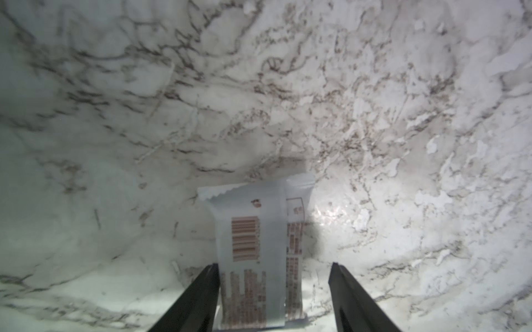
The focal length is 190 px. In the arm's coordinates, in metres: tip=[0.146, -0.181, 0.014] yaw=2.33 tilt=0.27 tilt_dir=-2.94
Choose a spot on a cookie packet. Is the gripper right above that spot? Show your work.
Cookie packet: pixel (253, 253)
Going straight down, the gripper lands at: (272, 274)
Gap right in the picture: about -0.010 m
Gap up in the picture: about 0.020 m
Picture right, in the arm's axes = (cos(yaw), sin(yaw)) = (cos(2.33), sin(2.33)) = (-0.688, 0.725)
Picture up, in the arm's axes = (-sin(yaw), cos(yaw)) = (-0.725, -0.688)
Move = gap right * picture right + gap up * picture up = -0.010 * (-0.688, 0.725) + 0.020 * (-0.725, -0.688) = (-0.008, -0.021) m
Goal = tip + move = (0.146, -0.181) + (-0.008, -0.021) = (0.138, -0.202) m
Distance to move = sqrt((-0.008)^2 + (-0.021)^2) = 0.022 m
Lined up (within 0.02 m)? 0.022 >= 0.02, so no
